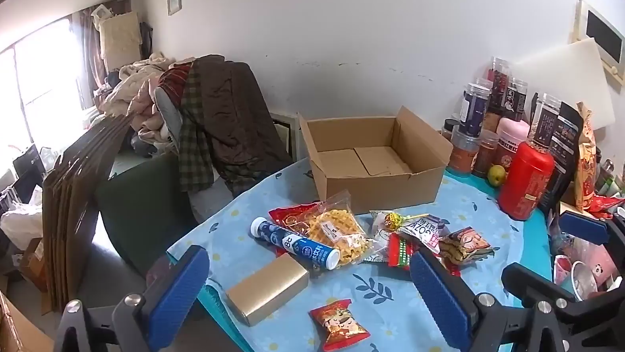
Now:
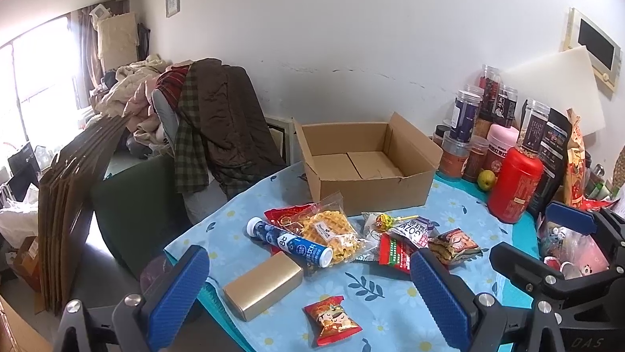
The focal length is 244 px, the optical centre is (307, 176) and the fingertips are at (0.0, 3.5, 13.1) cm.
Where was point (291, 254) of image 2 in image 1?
[296, 255]
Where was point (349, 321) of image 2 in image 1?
[357, 327]
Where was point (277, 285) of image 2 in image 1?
[282, 289]
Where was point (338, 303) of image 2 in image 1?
[346, 307]
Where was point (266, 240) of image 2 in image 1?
[271, 241]
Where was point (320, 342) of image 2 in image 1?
[327, 348]
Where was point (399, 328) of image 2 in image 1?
[409, 333]
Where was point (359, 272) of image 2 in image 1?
[368, 274]
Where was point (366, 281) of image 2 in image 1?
[375, 283]
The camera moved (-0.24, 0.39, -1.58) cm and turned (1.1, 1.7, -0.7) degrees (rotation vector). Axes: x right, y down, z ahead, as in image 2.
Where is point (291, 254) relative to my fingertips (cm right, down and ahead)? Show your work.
Same point in image 1: (296, 255)
Lens distortion: small
With the camera's turn undone = (296, 255) rotated by (-1.1, -1.7, 0.7) degrees = (288, 260)
Parallax in y = 260 - 254 = 6 px, too small to triangulate
Depth: about 33.4 cm
Right of the camera: about -2.2 cm
Down from the camera: about 11.0 cm
From the fingertips = (right, down, depth) - fingertips = (-2.2, 11.0, 33.4) - (0.0, 3.5, 13.1) = (-2.2, 7.5, 20.3) cm
Between the fingers? no
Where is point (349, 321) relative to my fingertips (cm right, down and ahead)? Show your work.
Same point in image 1: (357, 327)
Lens distortion: too large to triangulate
Depth: about 24.4 cm
Right of the camera: about 4.9 cm
Down from the camera: about 16.8 cm
From the fingertips = (right, down, depth) - fingertips = (4.9, 16.8, 24.4) - (0.0, 3.5, 13.1) = (4.9, 13.3, 11.3) cm
Between the fingers? no
